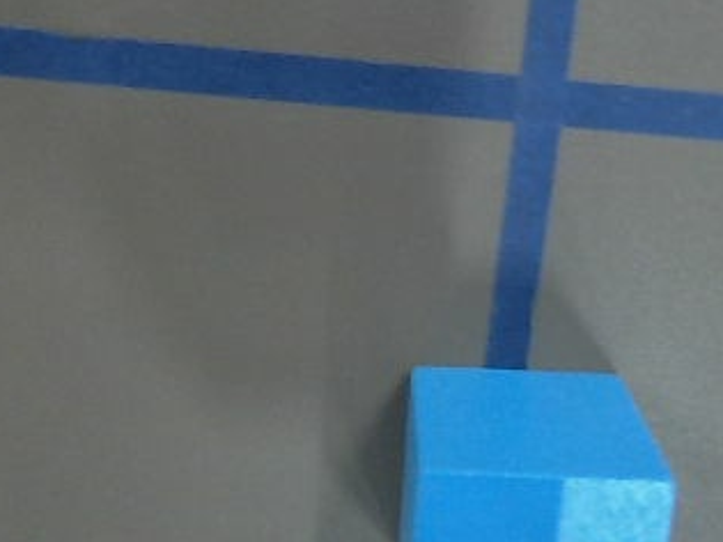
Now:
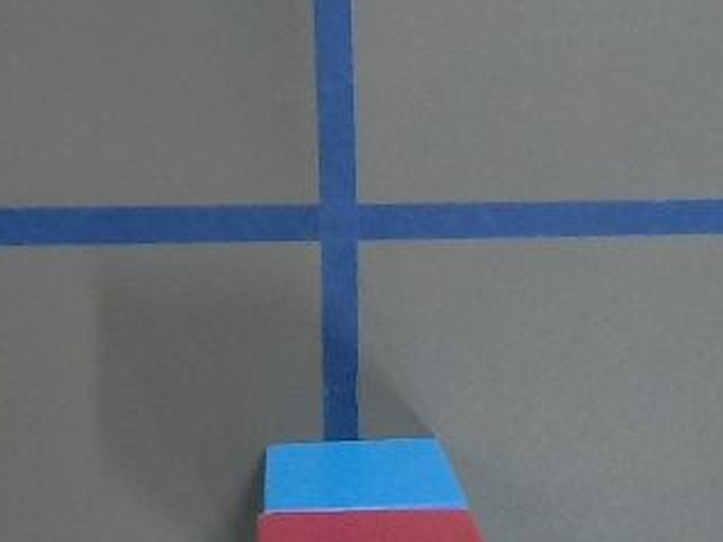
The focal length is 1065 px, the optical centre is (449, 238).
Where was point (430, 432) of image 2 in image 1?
[612, 368]
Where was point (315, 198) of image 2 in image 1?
[516, 68]
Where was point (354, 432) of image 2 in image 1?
[521, 360]
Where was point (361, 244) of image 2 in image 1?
[565, 131]
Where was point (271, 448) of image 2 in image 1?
[419, 370]
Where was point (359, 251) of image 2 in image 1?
[560, 140]
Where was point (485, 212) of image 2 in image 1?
out of view
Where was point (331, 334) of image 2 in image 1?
[511, 238]
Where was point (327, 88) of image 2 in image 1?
out of view
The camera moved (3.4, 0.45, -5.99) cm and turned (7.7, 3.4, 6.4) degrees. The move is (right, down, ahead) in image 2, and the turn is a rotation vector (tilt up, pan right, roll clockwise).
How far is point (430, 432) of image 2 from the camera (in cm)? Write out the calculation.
Match in image 1: (612, 368)
Lens distortion: small
Corrected for the turn = (612, 368) rotated by (-7.7, -3.4, -6.4) degrees = (573, 499)
Shift in x = 573 - 430 = 143 px
Pixels from centre = 573 - 449 = 124 px
Depth = (focal length * move right - pixels from centre * move ahead) / shift = (1065 * 3.4 - 124 * (-5.99)) / 143 = (3621 - (-742.76)) / 143 = 4363.76 / 143 = 30.5 cm
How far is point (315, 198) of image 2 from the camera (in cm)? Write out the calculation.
Match in image 1: (516, 68)
Lens distortion: small
Corrected for the turn = (516, 68) rotated by (-7.7, -3.4, -6.4) degrees = (441, 210)
Shift in x = 441 - 315 = 126 px
Pixels from centre = 441 - 449 = -8 px
Depth = (focal length * move right - pixels from centre * move ahead) / shift = (1065 * 3.4 - (-8) * (-5.99)) / 126 = (3621 - 47.92) / 126 = 3573.08 / 126 = 28.4 cm
